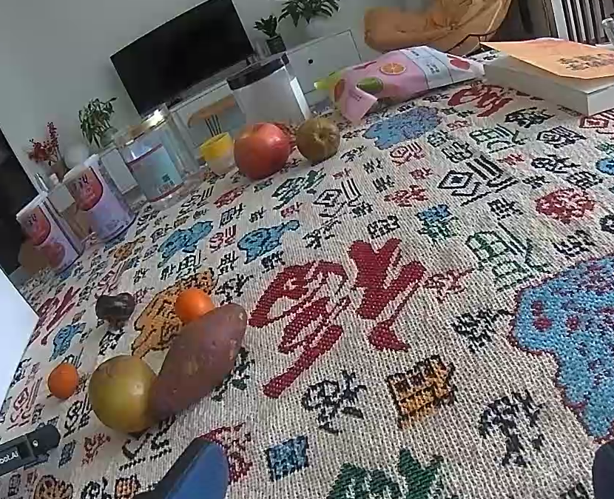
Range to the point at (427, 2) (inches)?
About 97.0 in from the camera.
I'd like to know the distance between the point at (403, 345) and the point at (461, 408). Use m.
Straight line: 0.057 m.
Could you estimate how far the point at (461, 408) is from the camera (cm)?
Maybe 18.4 cm.
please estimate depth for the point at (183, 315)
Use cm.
It's about 32.2 cm away.
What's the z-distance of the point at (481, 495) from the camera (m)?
Roughly 0.149 m.
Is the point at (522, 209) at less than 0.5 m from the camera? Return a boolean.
True
